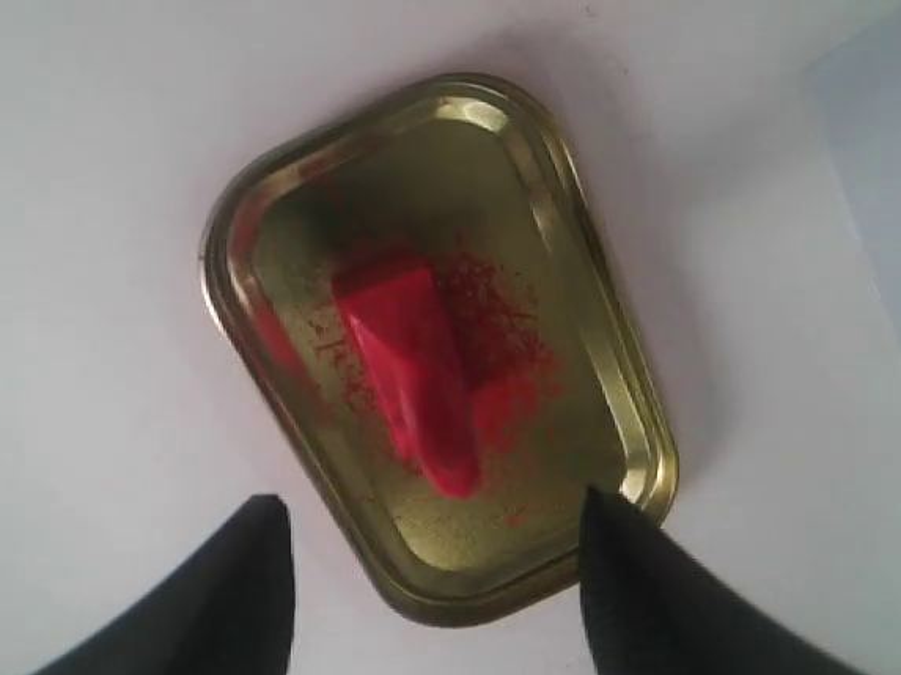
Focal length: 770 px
<question>When the gold tin lid and the red stamp are slid together sideways, which edge of the red stamp makes contact, right or left?
1. right 2. left</question>
<answer>1. right</answer>
<question>Is it wrong to say the red stamp isn't to the right of the gold tin lid?
1. no 2. yes</question>
<answer>1. no</answer>
